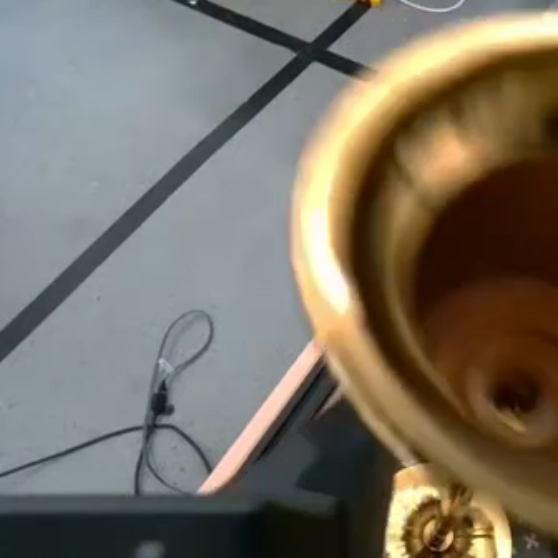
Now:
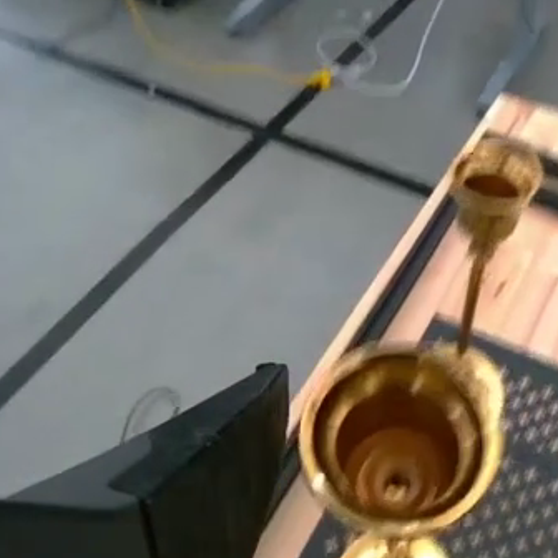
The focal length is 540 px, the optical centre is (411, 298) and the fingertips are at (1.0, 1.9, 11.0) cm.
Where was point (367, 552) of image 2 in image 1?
[407, 489]
